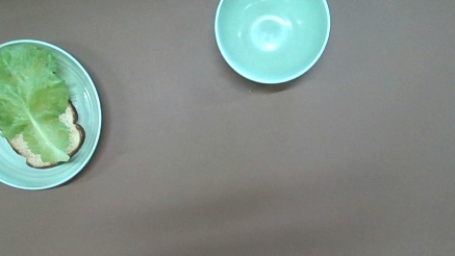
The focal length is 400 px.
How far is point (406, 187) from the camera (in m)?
0.537
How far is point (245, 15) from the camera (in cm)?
50.5
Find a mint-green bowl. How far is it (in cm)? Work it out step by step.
Location: (273, 14)
Edge pixels: (215, 24), (329, 24)
Span in the image = 329 − 215 = 114 px
Physical span ≈ 13.5 cm
Depth = focal length × physical span / span in the image = 400 × 13.5 / 114 = 47.4 cm
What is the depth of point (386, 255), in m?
0.550
